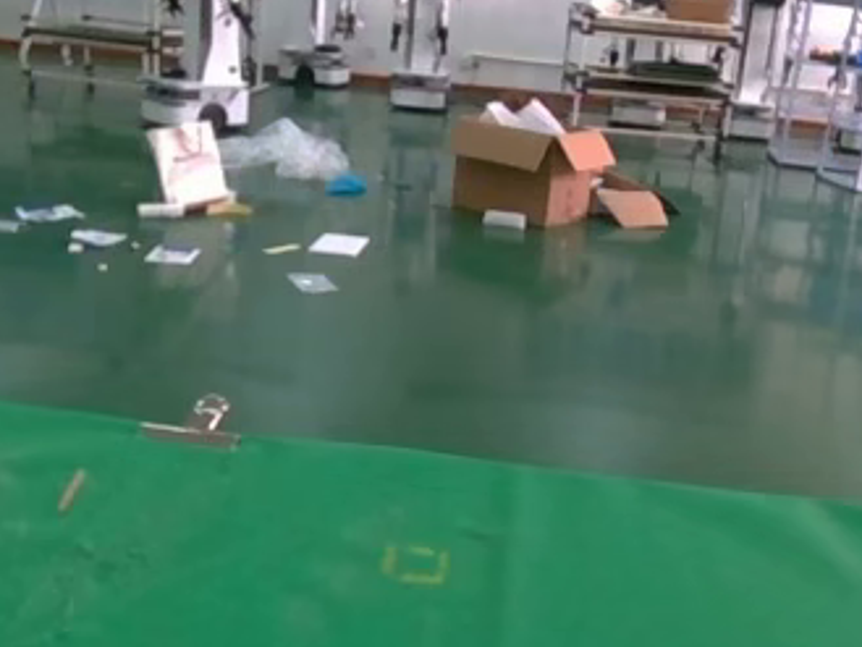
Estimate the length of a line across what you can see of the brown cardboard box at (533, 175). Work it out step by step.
Actual size ≈ 57.7 cm
Opposite edges: (456, 168), (591, 181)
Size in pixels = √((591 - 456)² + (181 - 168)²) = 136 px
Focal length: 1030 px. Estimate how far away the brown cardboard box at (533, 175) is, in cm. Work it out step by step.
Distance from the camera = focal length · actual size / size in pixels = 1030 · 57.7 / 136 = 437.0 cm
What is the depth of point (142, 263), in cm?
357.7
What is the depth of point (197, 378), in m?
2.768
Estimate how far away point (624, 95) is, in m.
6.095
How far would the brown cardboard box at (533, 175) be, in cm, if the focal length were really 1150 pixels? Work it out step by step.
Distance from the camera = focal length · actual size / size in pixels = 1150 · 57.7 / 136 = 487.9 cm
